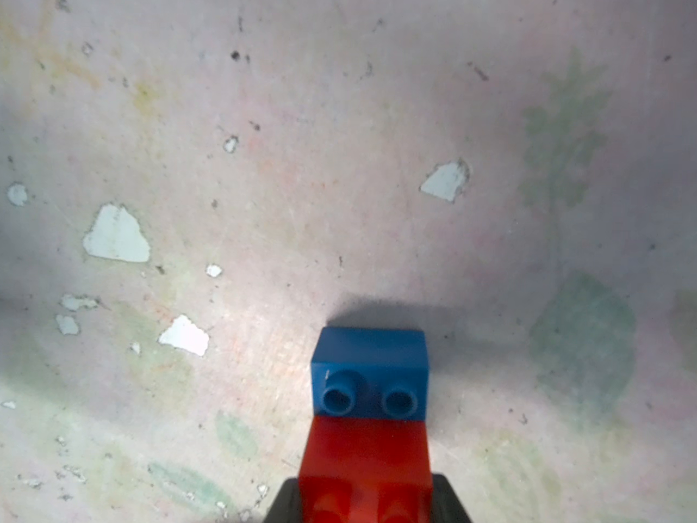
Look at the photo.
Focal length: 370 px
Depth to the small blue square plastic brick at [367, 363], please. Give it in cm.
roughly 9.7 cm
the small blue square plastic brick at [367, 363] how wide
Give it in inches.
roughly 1.2 in
